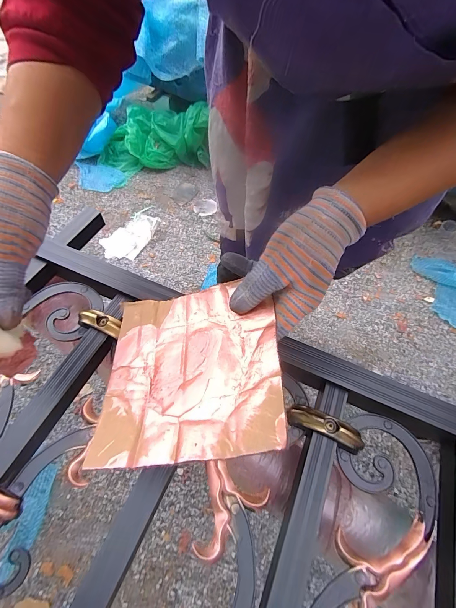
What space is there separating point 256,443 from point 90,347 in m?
0.23

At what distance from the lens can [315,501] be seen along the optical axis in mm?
260

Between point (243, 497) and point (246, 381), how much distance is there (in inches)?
4.94

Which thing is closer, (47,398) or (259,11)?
(259,11)

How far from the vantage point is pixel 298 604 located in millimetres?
224

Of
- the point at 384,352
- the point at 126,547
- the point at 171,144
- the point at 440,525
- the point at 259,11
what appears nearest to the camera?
the point at 259,11

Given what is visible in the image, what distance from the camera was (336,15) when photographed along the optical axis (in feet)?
0.50

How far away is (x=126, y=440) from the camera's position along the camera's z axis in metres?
0.22

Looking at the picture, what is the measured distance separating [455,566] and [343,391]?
0.16 m

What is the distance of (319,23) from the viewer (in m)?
0.16

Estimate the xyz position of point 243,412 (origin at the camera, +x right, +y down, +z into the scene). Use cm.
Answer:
(1.1, 7.9, 20.8)

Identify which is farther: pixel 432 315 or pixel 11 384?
pixel 432 315

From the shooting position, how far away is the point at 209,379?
0.24 metres

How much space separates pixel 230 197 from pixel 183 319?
26.3 cm

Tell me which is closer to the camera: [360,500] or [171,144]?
[360,500]

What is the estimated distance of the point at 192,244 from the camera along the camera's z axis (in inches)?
49.06

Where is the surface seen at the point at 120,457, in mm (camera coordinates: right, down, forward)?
(-78, 111, 208)

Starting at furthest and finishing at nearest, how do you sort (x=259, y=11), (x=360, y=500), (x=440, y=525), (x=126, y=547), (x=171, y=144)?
(x=171, y=144) → (x=360, y=500) → (x=440, y=525) → (x=126, y=547) → (x=259, y=11)

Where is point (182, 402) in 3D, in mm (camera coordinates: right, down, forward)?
(-37, 79, 230)

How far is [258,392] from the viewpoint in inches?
8.35

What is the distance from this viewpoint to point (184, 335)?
0.27 metres

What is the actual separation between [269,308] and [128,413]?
146 millimetres

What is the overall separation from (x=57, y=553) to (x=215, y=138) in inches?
39.38
